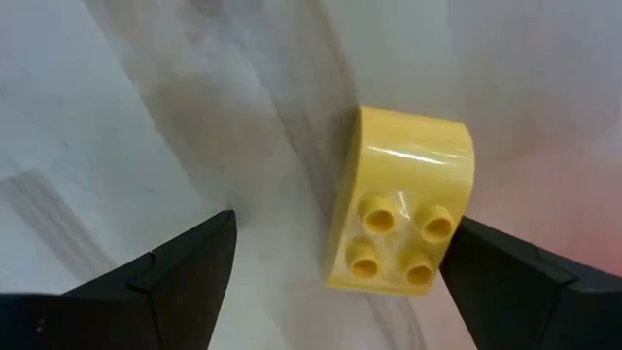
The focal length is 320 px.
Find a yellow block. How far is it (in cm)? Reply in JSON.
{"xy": [402, 198], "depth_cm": 8.1}
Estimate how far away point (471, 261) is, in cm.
8.3
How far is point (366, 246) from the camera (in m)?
0.088
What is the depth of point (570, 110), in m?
0.091
